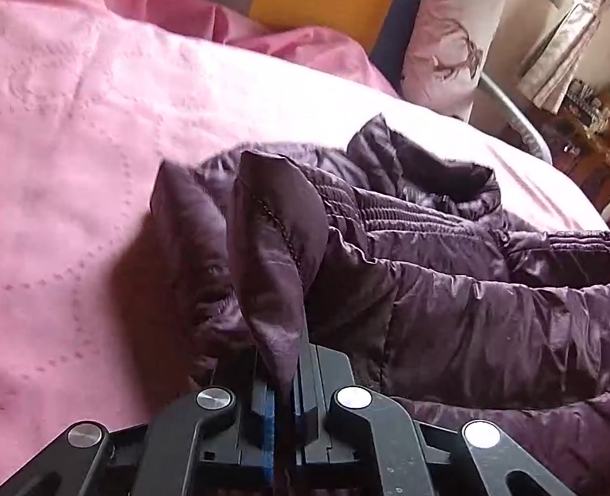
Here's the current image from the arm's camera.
(1) Checking: how far is the spot at 545,104 from my camera right now?
Solution: approximately 161.4 centimetres
(2) Which one is more distant from the lens: the spot at 55,366 or the spot at 461,106?
Solution: the spot at 461,106
(3) please estimate depth for the spot at 566,69
Solution: approximately 148.5 centimetres
(4) Which is more close to camera, the spot at 101,95 or the spot at 107,489?
Solution: the spot at 107,489
(5) Along the viewing direction, how far away is the spot at 435,47?
Solution: approximately 105.9 centimetres
(6) Please determine how far apart the spot at 545,104 and the spot at 435,47 are.
Solution: approximately 93.9 centimetres
